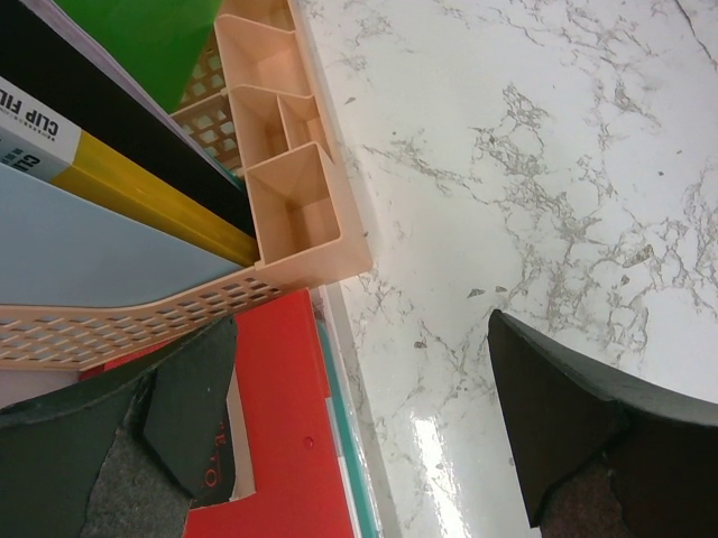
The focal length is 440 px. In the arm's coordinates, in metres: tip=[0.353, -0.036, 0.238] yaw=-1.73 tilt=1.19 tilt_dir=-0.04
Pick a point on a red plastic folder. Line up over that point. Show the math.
Red plastic folder: pixel (297, 501)
Going straight down, the gripper lands at: (441, 371)
Gap right in the image ≈ -0.103 m
Gap up in the image ≈ -0.094 m
Image right, in the arm's axes = (cos(yaw), sin(yaw)) = (cos(-1.73), sin(-1.73)) = (-0.159, -0.987)
Image up, in the arm's axes = (-sin(yaw), cos(yaw)) = (0.987, -0.159)
Move = gap right · image right + gap up · image up = -0.103 · (-0.159, -0.987) + (-0.094) · (0.987, -0.159) = (-0.076, 0.117) m
New position = tip + move = (0.353, -0.036) + (-0.076, 0.117) = (0.277, 0.081) m
Distance to move = √((-0.076)² + 0.117²) = 0.140 m
Already lined up (within 0.02 m)? 0.140 ≥ 0.02, so no
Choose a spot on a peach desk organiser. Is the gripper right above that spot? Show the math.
Peach desk organiser: pixel (252, 103)
Going straight down, the gripper lands at: (441, 371)
Gap right in the image ≈ -0.142 m
Gap up in the image ≈ 0.228 m
Image right, in the arm's axes = (cos(yaw), sin(yaw)) = (cos(-1.73), sin(-1.73)) = (-0.159, -0.987)
Image up, in the arm's axes = (-sin(yaw), cos(yaw)) = (0.987, -0.159)
Move = gap right · image right + gap up · image up = -0.142 · (-0.159, -0.987) + 0.228 · (0.987, -0.159) = (0.248, 0.104) m
New position = tip + move = (0.353, -0.036) + (0.248, 0.104) = (0.601, 0.068) m
Distance to move = √(0.248² + 0.104²) = 0.269 m
Lined up (within 0.02 m)? 0.269 ≥ 0.02, so no
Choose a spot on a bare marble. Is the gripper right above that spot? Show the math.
Bare marble: pixel (532, 140)
Going straight down, the gripper lands at: (441, 371)
Gap right in the image ≈ 0.091 m
Gap up in the image ≈ 0.193 m
Image right, in the arm's axes = (cos(yaw), sin(yaw)) = (cos(-1.73), sin(-1.73)) = (-0.159, -0.987)
Image up, in the arm's axes = (-sin(yaw), cos(yaw)) = (0.987, -0.159)
Move = gap right · image right + gap up · image up = 0.091 · (-0.159, -0.987) + 0.193 · (0.987, -0.159) = (0.176, -0.121) m
New position = tip + move = (0.353, -0.036) + (0.176, -0.121) = (0.529, -0.157) m
Distance to move = √(0.176² + (-0.121)²) = 0.214 m
Lined up (within 0.02 m)? 0.214 ≥ 0.02, so no
